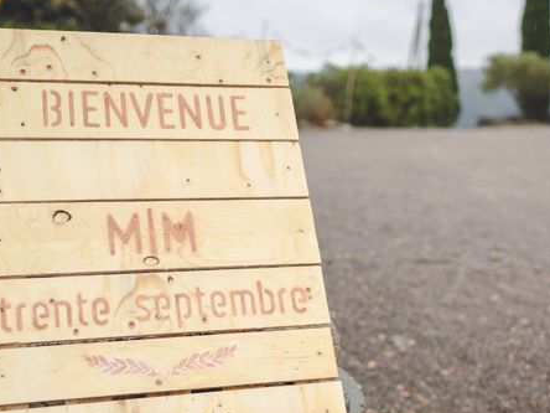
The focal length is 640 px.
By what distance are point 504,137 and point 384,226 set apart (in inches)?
350

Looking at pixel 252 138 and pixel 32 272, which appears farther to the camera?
pixel 252 138

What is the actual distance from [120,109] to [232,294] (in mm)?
672

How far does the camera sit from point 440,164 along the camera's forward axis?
11.3 meters

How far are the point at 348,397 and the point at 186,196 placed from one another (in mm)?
909

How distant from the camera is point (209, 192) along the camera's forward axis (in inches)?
77.4

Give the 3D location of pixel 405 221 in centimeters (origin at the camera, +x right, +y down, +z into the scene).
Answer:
(144, 17, 724)

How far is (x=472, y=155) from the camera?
478 inches

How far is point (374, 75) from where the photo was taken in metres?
17.9

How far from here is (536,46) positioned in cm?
2151

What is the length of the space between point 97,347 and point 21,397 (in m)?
0.23

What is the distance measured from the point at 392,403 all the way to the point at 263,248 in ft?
6.28

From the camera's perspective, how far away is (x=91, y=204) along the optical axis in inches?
72.3

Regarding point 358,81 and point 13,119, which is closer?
point 13,119

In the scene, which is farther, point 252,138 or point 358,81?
point 358,81

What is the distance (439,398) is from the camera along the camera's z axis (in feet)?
11.6

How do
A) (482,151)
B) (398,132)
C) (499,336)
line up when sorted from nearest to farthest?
1. (499,336)
2. (482,151)
3. (398,132)

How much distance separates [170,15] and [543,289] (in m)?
21.0

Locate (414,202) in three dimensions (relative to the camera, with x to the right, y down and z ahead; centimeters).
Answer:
(174, -4, 823)

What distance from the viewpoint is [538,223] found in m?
7.37

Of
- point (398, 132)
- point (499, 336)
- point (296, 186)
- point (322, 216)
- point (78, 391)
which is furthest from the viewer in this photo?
point (398, 132)

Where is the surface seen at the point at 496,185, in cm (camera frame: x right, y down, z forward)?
(318, -30, 959)

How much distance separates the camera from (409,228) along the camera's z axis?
691 cm
